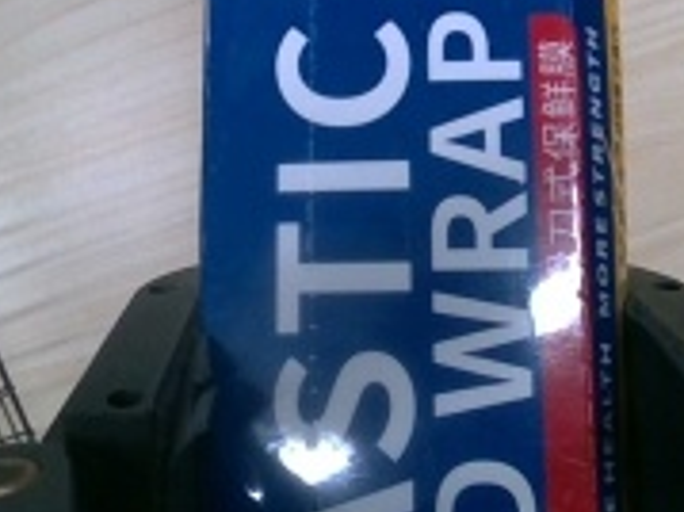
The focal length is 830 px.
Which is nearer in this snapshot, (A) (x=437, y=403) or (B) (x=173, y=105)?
(A) (x=437, y=403)

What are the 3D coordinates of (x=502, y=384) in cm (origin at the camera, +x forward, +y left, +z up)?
(8.5, -1.6, -1.3)

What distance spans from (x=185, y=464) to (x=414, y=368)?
0.025m

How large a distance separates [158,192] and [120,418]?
20.6 centimetres

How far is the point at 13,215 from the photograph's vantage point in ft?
0.861

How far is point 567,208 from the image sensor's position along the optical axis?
0.289 feet

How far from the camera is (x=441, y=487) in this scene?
0.275 ft

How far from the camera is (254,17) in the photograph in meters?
0.094

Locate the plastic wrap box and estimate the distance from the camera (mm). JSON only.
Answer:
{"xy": [403, 200], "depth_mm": 89}

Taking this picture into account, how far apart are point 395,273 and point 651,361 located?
28 mm

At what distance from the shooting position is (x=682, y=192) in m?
0.302

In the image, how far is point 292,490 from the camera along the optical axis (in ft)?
0.279

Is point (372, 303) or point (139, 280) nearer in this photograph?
point (372, 303)

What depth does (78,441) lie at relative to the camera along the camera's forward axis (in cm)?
7.1

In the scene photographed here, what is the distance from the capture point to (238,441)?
8.7 centimetres

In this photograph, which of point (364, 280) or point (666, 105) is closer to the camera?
point (364, 280)

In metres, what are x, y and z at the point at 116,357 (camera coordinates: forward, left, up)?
(0.082, 0.022, -0.010)

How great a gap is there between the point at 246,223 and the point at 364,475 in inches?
1.17
